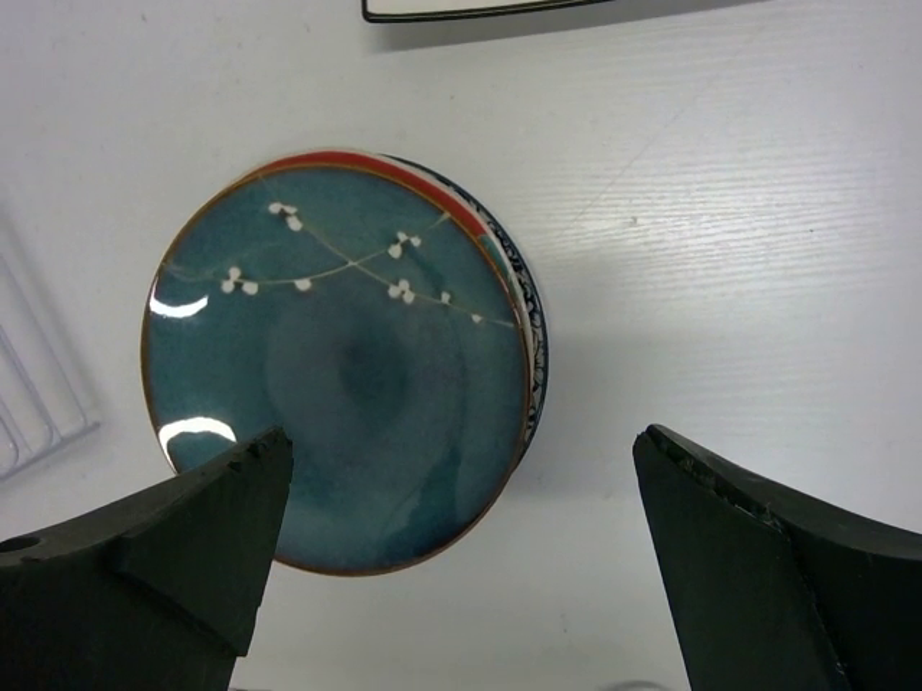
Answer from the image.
Please report the left/right offset of the teal plate located at (332, 303) from the gripper.
A: right: 6.6 cm B: left: 6.6 cm
Answer: B
left or right of the gripper, the dish rack located at (46, 402)?
A: right B: left
Answer: B
